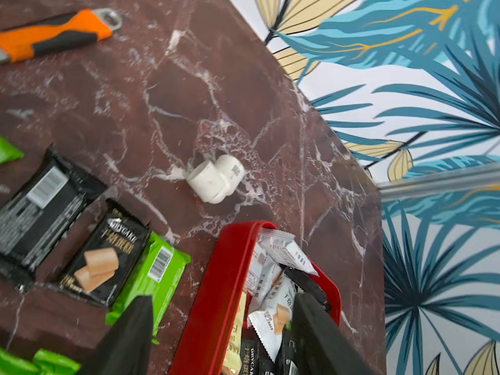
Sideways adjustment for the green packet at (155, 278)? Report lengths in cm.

left: 6.0 cm

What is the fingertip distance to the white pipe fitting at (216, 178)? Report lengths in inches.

about 7.8 in

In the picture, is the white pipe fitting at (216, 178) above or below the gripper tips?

above

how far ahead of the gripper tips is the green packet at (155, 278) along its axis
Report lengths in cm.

about 10.6 cm

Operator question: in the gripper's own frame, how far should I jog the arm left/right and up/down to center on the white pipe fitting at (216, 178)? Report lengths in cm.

left: 0.6 cm; down: 6.7 cm

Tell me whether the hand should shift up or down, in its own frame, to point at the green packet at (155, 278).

down

